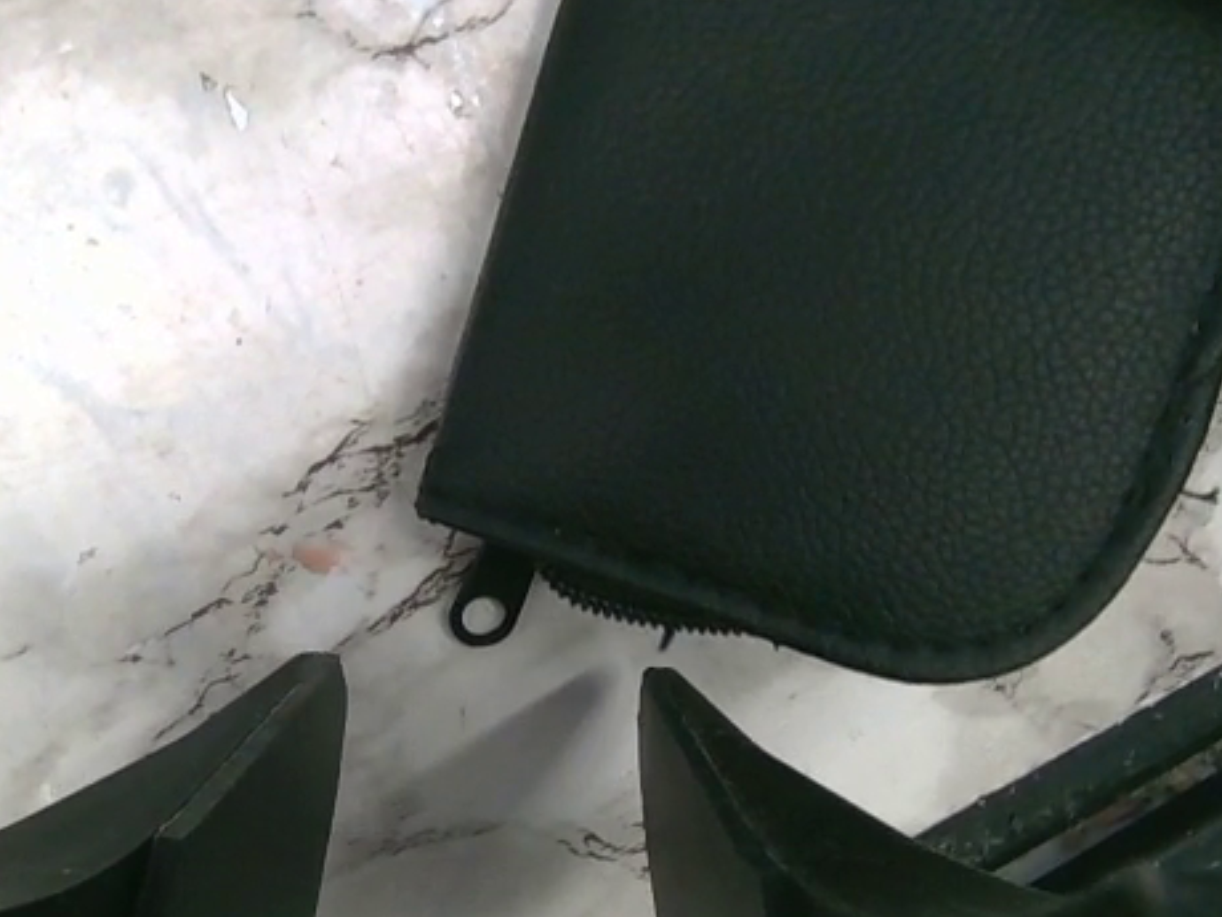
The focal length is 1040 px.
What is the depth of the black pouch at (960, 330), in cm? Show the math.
Actual size ≈ 9.1 cm
Endpoints: (502, 202), (1213, 401)
Size in pixels = √((1213 − 502)² + (401 − 202)²) = 738 px
Distance from the camera = focal length × actual size ÷ size in pixels = 1040 × 9.1 ÷ 738 = 12.8 cm
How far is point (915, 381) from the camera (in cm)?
12.4
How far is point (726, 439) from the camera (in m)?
0.129
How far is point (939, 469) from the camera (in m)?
0.125
